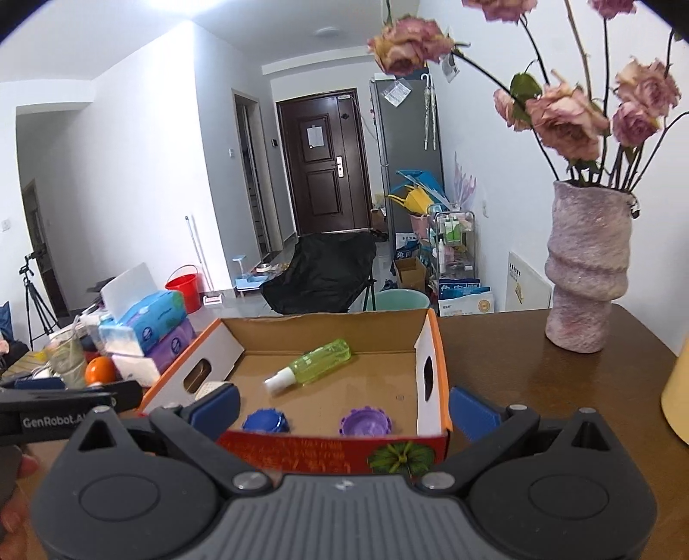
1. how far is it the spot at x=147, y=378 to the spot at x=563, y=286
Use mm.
634
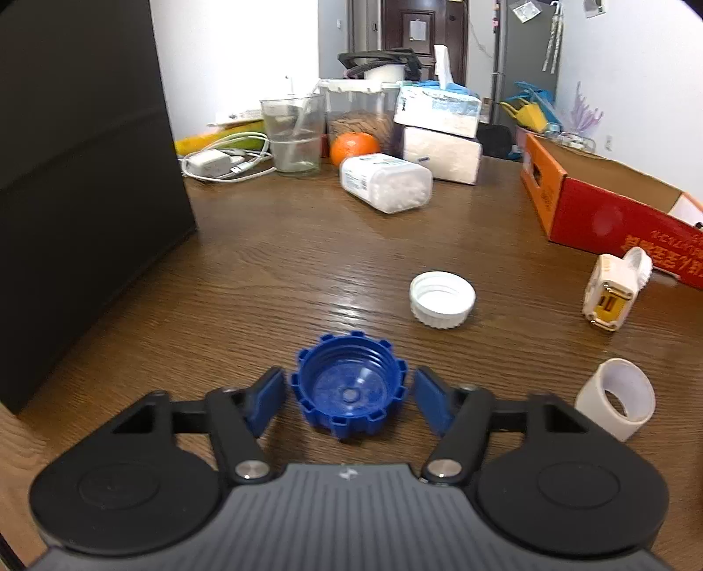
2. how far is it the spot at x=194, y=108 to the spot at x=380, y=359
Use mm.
3393
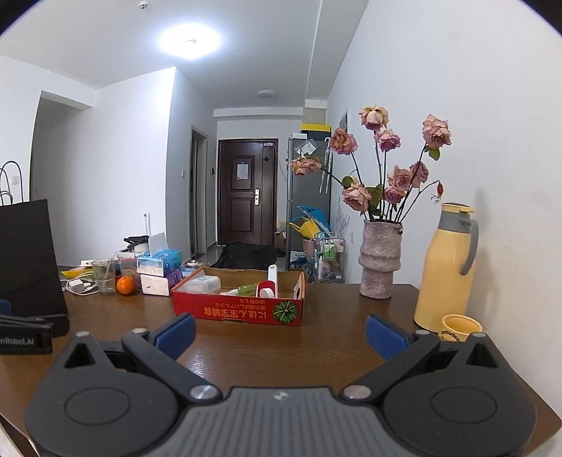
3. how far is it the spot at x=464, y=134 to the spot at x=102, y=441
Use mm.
926
